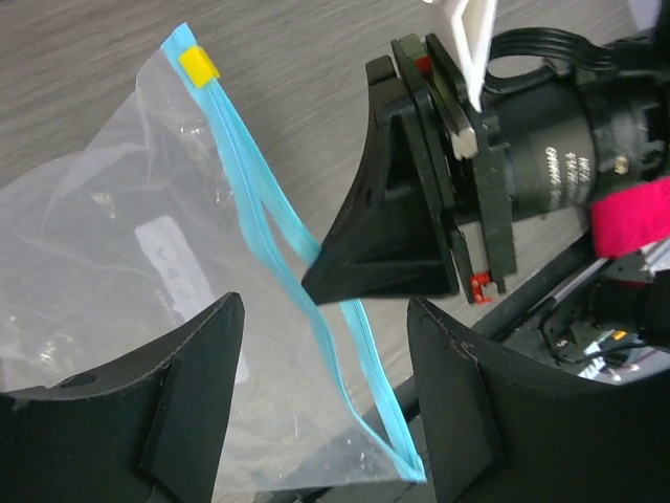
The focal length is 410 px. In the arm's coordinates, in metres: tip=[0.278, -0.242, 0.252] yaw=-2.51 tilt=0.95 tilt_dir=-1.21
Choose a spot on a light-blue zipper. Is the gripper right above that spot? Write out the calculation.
Light-blue zipper: pixel (254, 186)
Going straight down, the gripper lands at: (238, 280)
Gap right in the picture ~ -0.016 m, after correcting for the viewing angle (in raw pixels, the point is right of the landing spot)
Gap up in the picture ~ 0.053 m
Picture right, in the arm's axes = (cos(yaw), sin(yaw)) = (cos(-2.51), sin(-2.51)) = (-0.807, -0.590)
Picture up, in the arm's axes = (-sin(yaw), cos(yaw)) = (0.590, -0.807)
Move = gap right * picture right + gap up * picture up = -0.016 * (-0.807, -0.590) + 0.053 * (0.590, -0.807) = (0.044, -0.033) m
Goal = tip + move = (0.278, -0.242) + (0.044, -0.033) = (0.322, -0.275) m
Distance to move = sqrt(0.044**2 + (-0.033)**2) = 0.055 m
Lined up (within 0.02 m)? 0.055 >= 0.02, so no
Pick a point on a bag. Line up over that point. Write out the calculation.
Bag: pixel (131, 231)
Going straight down, the gripper lands at: (238, 280)
Gap right in the picture ~ -0.088 m
Gap up in the picture ~ 0.044 m
Picture right, in the arm's axes = (cos(yaw), sin(yaw)) = (cos(-2.51), sin(-2.51)) = (-0.807, -0.590)
Picture up, in the arm's axes = (-sin(yaw), cos(yaw)) = (0.590, -0.807)
Move = gap right * picture right + gap up * picture up = -0.088 * (-0.807, -0.590) + 0.044 * (0.590, -0.807) = (0.097, 0.016) m
Goal = tip + move = (0.278, -0.242) + (0.097, 0.016) = (0.375, -0.226) m
Distance to move = sqrt(0.097**2 + 0.016**2) = 0.098 m
Already lined up (within 0.02 m)? 0.098 >= 0.02, so no
